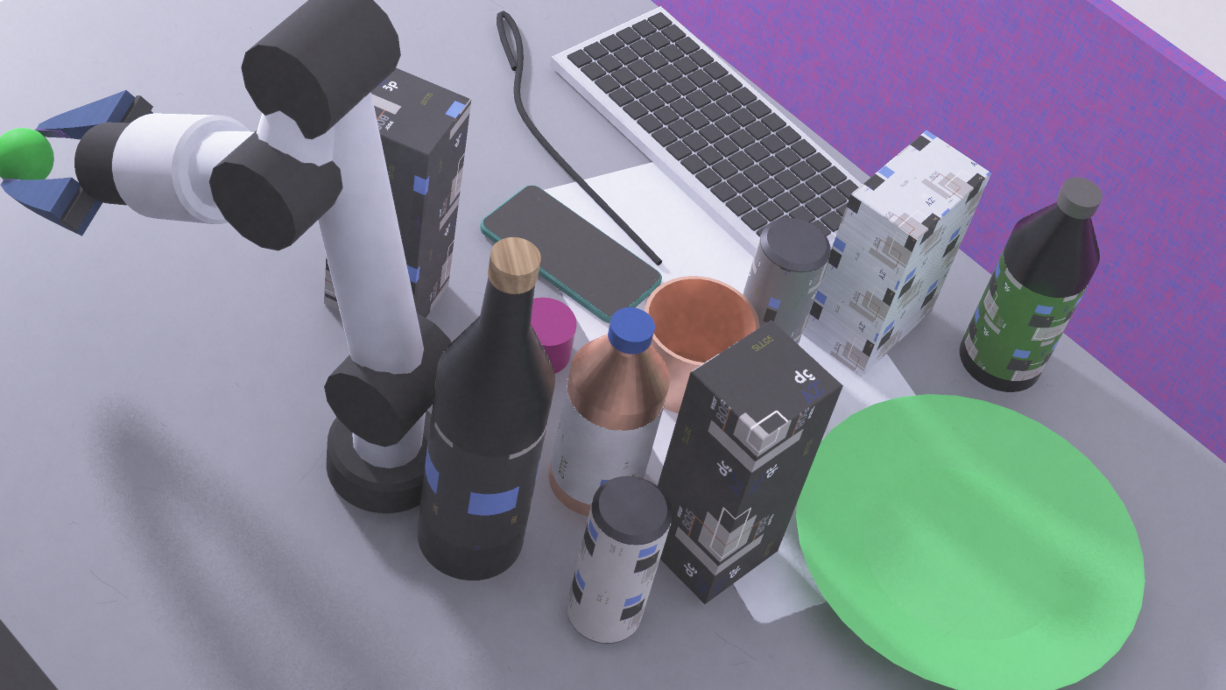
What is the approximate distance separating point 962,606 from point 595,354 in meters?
0.333

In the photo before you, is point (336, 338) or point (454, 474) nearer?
point (454, 474)

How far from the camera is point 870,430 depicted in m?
1.431

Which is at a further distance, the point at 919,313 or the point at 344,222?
the point at 919,313

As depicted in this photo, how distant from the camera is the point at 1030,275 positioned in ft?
4.613

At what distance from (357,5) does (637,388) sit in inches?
12.96

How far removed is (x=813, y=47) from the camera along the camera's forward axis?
6.413ft

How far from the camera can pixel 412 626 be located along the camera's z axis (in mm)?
1290

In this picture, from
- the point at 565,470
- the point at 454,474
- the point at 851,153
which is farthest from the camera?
the point at 851,153

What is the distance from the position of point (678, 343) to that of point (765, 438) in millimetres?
293

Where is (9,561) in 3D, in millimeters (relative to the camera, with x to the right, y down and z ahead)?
(-409, 147, 1275)

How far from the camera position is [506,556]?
1.313 metres

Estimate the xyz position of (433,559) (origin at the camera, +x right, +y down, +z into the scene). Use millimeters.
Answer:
(-125, 150, 1316)

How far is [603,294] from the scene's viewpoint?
1492 millimetres

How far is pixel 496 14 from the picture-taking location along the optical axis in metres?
1.698

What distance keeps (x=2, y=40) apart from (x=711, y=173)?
60.8 cm

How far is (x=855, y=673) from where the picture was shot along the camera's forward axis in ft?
4.325

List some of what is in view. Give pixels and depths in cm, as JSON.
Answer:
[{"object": "phone", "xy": [574, 252], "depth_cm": 151.6}, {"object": "keyboard", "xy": [708, 128], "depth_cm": 161.7}]
